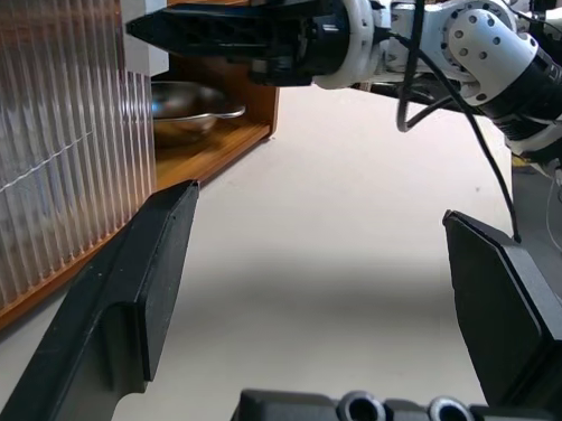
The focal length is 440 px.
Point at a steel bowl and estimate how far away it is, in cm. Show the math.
Position in the image: (188, 109)
Edges: (198, 83), (198, 140)
Span in pixels = 140 - 83 = 57 px
Real span ≈ 6.4 cm
Distance from the camera = focal length · real span / span in pixels = 440 · 6.4 / 57 = 49.4 cm
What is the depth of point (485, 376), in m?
0.085
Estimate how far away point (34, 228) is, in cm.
25.0
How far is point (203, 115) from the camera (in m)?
0.452
